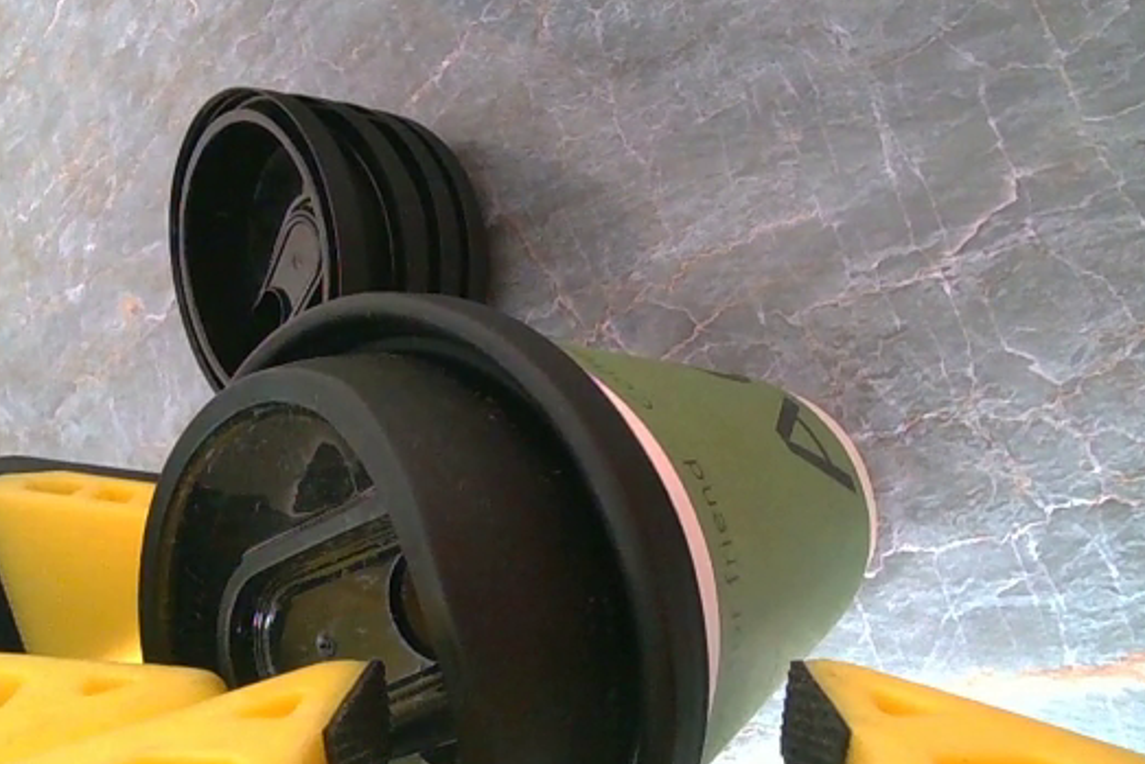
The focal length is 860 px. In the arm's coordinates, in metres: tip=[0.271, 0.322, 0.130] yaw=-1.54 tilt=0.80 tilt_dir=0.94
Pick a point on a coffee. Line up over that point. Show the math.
Coffee: pixel (749, 517)
Going straight down, the gripper lands at: (585, 700)
Offset right in the picture ≈ 0.001 m
Offset up in the picture ≈ 0.015 m
Picture right, in the arm's axes = (cos(yaw), sin(yaw)) = (cos(-1.54), sin(-1.54)) = (0.031, -1.000)
Picture up, in the arm's axes = (-sin(yaw), cos(yaw)) = (1.000, 0.031)
Move = offset right × picture right + offset up × picture up = 0.001 × (0.031, -1.000) + 0.015 × (1.000, 0.031) = (0.015, -0.001) m
New position = tip + move = (0.271, 0.322) + (0.015, -0.001) = (0.286, 0.321) m
Distance to move = √(0.015² + (-0.001)²) = 0.015 m
Lined up before moving (within 0.02 m)? 0.015 < 0.02, so yes
